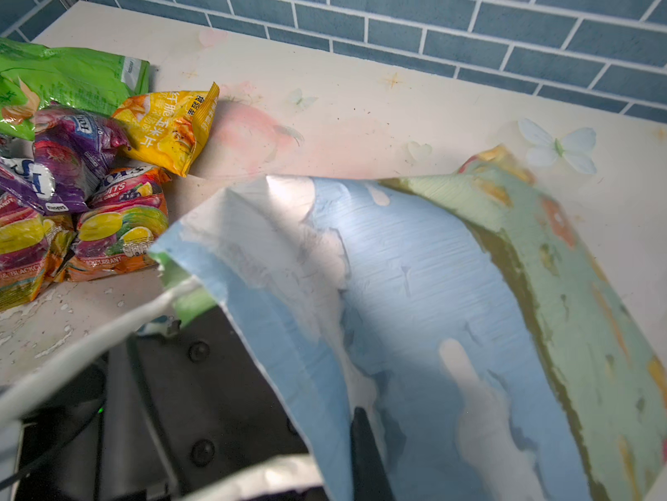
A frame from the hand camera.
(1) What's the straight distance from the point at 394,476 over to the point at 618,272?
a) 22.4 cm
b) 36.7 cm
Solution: b
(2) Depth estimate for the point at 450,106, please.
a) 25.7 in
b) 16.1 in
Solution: b
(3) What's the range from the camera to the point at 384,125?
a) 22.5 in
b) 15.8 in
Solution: b
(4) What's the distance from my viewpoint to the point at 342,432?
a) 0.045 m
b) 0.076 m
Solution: b
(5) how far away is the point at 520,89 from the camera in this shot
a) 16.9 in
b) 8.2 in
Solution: a
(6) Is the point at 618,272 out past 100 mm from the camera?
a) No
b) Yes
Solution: b
